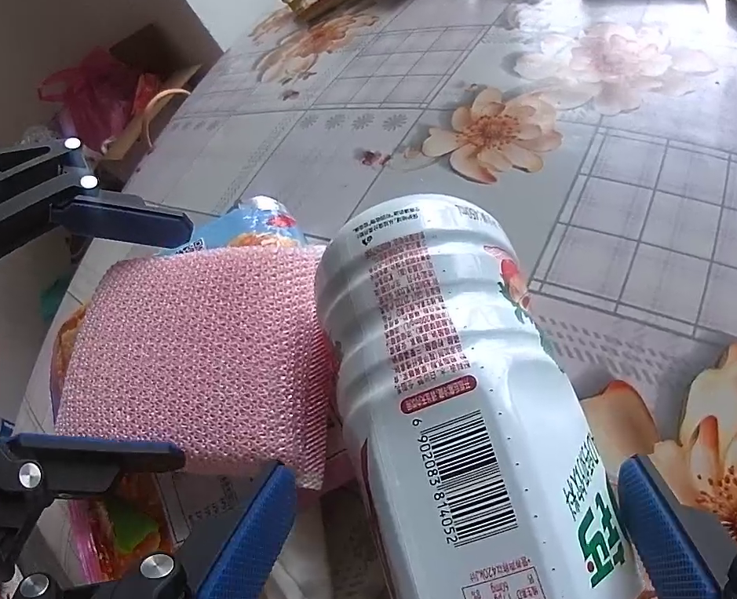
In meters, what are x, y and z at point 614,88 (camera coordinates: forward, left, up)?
(0.209, -0.121, 0.114)

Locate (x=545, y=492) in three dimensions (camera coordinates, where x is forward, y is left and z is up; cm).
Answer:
(8.6, -3.4, -3.9)

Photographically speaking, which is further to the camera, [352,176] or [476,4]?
[476,4]

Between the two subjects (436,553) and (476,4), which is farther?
(476,4)

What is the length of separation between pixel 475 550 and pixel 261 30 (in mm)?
560

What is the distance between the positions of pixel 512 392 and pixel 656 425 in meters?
0.069

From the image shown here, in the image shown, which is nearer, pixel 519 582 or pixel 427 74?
pixel 519 582

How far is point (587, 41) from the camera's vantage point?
0.238 m

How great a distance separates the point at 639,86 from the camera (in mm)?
202

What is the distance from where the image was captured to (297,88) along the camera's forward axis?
350 millimetres

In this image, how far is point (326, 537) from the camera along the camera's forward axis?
161 mm

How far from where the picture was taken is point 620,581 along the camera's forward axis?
7.8 centimetres

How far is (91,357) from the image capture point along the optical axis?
0.506 ft

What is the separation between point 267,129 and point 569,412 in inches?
11.98

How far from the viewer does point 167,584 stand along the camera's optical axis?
68 mm

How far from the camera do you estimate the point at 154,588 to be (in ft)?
0.215

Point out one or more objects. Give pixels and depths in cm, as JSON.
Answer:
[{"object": "bottle", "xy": [472, 454], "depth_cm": 9.4}]

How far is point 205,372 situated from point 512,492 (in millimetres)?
102
